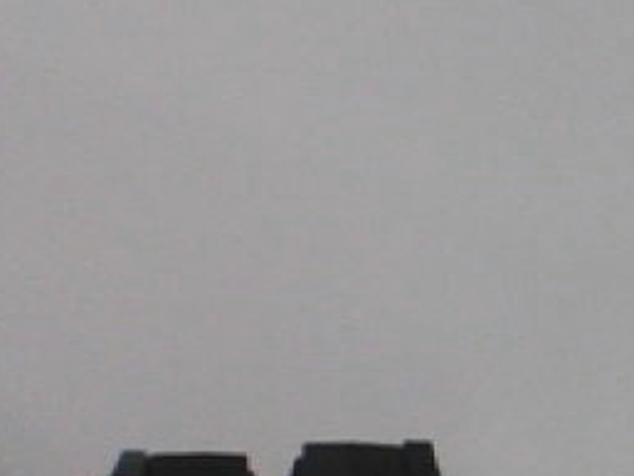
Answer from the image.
The camera is separated from the wall seen at (499, 53) by 69.5 cm.
From where the picture was taken, the spot at (430, 287) is about 72.1 cm away.
The distance separating the spot at (371, 383) and the wall seen at (499, 53) is roughly 20.8 cm.
The camera depth at the spot at (16, 311) is 71.2 cm.
The camera sees the spot at (620, 329) at a depth of 73.2 cm.
The spot at (284, 205) has a depth from the camera of 70.7 cm.
